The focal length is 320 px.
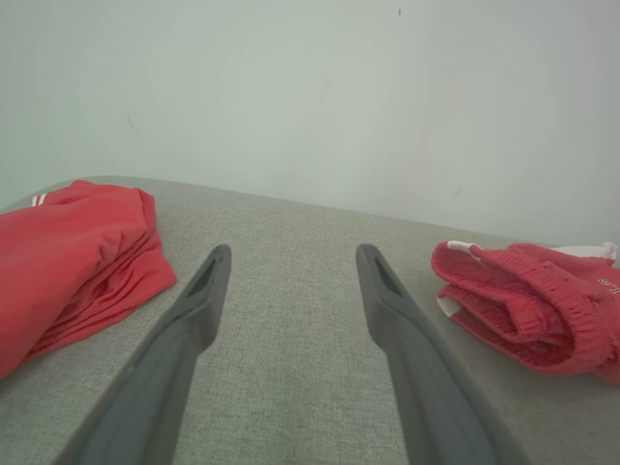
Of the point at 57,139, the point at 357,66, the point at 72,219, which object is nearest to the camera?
the point at 72,219

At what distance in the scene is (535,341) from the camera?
190 millimetres

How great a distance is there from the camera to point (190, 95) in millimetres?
478

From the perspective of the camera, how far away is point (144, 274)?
0.686 feet

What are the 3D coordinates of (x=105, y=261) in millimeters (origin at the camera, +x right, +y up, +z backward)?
(-121, -17, -177)

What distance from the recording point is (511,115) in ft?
1.612

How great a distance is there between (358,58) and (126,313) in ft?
1.456

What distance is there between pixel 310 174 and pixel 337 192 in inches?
2.26

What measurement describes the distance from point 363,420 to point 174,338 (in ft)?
0.448

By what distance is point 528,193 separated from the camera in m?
0.555

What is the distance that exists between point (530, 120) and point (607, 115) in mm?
120

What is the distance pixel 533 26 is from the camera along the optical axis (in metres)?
0.432

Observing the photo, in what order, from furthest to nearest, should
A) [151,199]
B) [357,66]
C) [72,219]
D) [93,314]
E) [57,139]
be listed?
[57,139] > [357,66] > [151,199] > [72,219] > [93,314]

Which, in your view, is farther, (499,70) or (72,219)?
(499,70)

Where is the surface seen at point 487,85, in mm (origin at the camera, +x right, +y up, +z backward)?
(265, 219, -471)

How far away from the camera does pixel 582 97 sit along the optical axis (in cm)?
47.7

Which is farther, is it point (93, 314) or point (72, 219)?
point (72, 219)

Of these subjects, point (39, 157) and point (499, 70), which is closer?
point (499, 70)

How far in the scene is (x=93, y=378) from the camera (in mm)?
161

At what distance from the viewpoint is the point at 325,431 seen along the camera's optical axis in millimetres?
161

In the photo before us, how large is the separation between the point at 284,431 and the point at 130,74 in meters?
0.537

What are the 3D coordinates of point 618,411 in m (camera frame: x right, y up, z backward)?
(0.196, -0.114, -0.202)

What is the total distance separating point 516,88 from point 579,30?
106 mm
